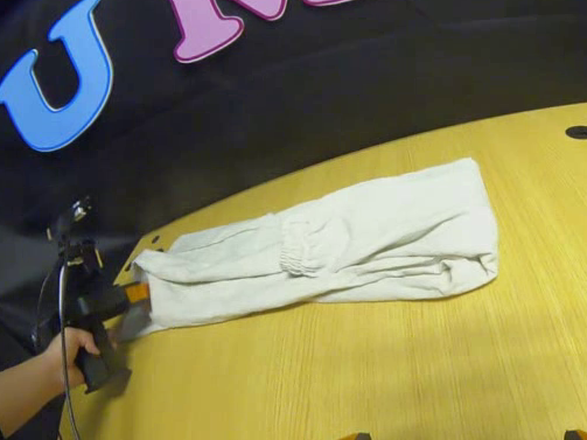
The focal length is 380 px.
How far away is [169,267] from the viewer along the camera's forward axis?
60.7 cm

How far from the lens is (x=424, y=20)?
49.0 centimetres

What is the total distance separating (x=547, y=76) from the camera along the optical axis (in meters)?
0.52

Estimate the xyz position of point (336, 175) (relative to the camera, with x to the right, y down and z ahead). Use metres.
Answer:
(0.075, -0.091, 0.683)

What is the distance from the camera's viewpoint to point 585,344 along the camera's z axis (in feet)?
0.70

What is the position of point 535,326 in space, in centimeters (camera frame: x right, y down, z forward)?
(20.2, 10.2, 25.7)

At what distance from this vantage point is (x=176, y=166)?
0.77 metres

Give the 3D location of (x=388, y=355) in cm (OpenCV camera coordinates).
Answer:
(8.2, 14.1, 31.6)

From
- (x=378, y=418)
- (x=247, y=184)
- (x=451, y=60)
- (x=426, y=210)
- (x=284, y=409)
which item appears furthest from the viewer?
(x=247, y=184)

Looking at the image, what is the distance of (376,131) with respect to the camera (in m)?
0.68

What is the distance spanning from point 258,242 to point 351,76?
1.100 ft

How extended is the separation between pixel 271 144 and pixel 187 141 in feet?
0.57

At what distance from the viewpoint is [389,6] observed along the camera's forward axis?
480mm

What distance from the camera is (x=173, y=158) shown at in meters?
0.75

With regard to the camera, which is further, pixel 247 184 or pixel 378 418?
pixel 247 184

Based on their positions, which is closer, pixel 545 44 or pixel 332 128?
pixel 545 44

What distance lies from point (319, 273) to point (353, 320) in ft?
0.29

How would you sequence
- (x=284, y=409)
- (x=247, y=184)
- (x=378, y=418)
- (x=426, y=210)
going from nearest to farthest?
1. (x=378, y=418)
2. (x=284, y=409)
3. (x=426, y=210)
4. (x=247, y=184)

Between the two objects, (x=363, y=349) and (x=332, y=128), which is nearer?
(x=363, y=349)

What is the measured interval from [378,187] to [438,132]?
0.25 meters

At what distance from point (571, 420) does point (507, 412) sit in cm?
5.1

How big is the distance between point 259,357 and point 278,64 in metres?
0.49

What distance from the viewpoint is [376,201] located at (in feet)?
1.59
